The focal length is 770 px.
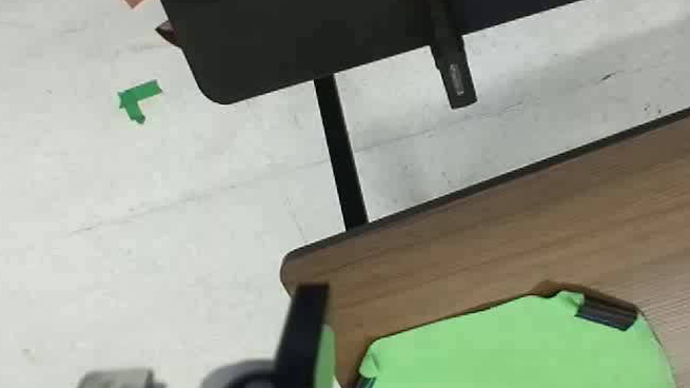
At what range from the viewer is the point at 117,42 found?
1.296 meters

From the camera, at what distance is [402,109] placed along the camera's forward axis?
1356 millimetres

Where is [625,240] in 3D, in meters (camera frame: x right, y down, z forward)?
(0.225, 0.038, 0.601)

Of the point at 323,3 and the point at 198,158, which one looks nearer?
the point at 323,3

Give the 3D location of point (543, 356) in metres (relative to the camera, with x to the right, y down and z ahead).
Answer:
(0.173, 0.142, 0.656)

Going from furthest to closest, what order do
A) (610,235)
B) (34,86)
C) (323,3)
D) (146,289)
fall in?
(146,289), (34,86), (610,235), (323,3)

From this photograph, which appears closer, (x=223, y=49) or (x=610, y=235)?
(x=223, y=49)

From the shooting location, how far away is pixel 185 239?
1.466m

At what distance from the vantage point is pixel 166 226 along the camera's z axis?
1.453 m

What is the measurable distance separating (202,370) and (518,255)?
3.724 feet

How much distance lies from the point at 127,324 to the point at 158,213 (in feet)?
0.874

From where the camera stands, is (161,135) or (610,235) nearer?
(610,235)

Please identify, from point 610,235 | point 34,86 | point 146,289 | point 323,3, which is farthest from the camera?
point 146,289

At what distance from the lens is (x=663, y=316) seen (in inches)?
24.90

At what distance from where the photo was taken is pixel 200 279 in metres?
1.505

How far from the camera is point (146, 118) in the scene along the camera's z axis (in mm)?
1354

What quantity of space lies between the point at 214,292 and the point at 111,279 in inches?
7.62

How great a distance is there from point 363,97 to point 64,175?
0.544 meters

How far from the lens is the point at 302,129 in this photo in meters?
1.350

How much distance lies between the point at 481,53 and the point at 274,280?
58.2cm

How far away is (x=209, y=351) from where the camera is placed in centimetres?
158.8

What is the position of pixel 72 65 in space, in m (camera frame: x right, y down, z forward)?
(-0.442, -0.208, 1.320)

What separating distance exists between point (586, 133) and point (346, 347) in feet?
2.798
